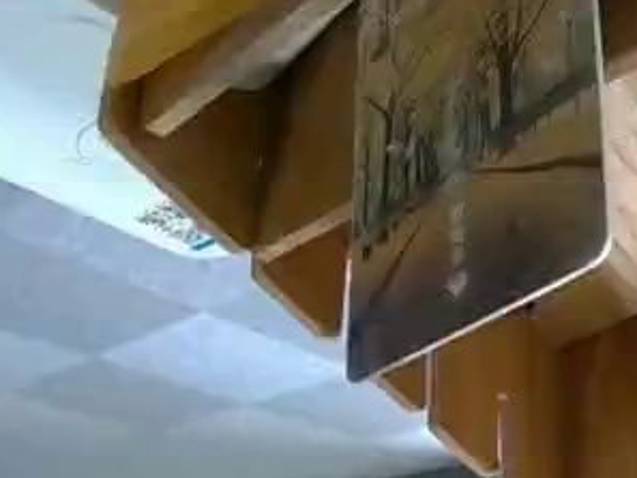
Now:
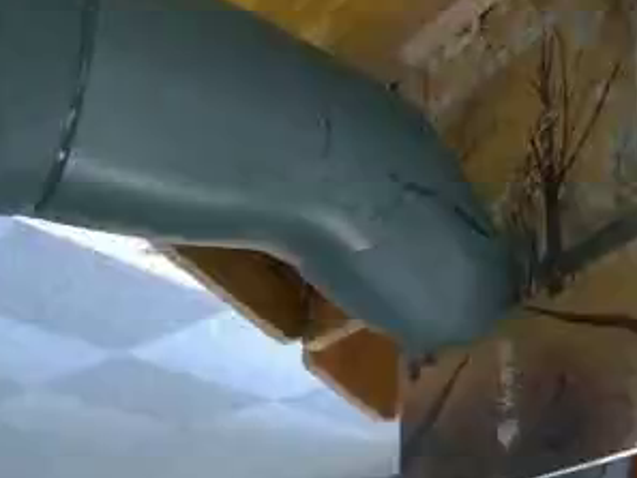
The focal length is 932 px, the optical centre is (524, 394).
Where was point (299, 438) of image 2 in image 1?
[270, 443]
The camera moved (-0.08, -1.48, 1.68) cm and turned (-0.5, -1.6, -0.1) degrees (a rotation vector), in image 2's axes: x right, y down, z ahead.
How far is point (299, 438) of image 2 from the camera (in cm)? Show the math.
Match in image 1: (270, 443)
Lens distortion: small
With the camera's turn undone = (270, 443) rotated by (0.5, 1.6, 0.1) degrees = (298, 434)
Shift in y = 434 - 438 = -4 px, too small to triangulate
Depth by eye ≈ 319.0 cm
